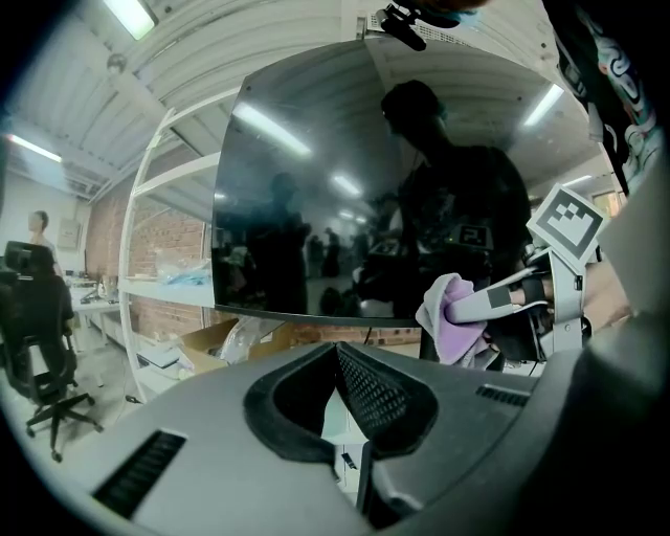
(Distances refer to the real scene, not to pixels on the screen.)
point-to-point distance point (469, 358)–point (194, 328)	172.1 centimetres.
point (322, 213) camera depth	25.2 centimetres.
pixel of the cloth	(447, 313)
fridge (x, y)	Not found.
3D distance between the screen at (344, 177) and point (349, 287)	18.1 centimetres.
